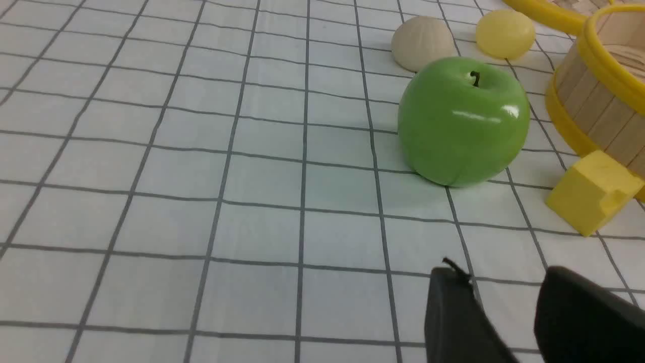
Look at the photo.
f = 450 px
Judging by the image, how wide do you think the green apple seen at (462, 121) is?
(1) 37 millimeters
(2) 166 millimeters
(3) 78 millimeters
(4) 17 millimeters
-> 3
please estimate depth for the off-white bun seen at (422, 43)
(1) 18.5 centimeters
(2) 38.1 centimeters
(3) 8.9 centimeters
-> 2
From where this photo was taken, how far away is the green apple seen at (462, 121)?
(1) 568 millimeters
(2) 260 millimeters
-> 2
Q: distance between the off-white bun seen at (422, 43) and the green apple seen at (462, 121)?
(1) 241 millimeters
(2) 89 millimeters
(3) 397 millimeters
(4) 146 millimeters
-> 4
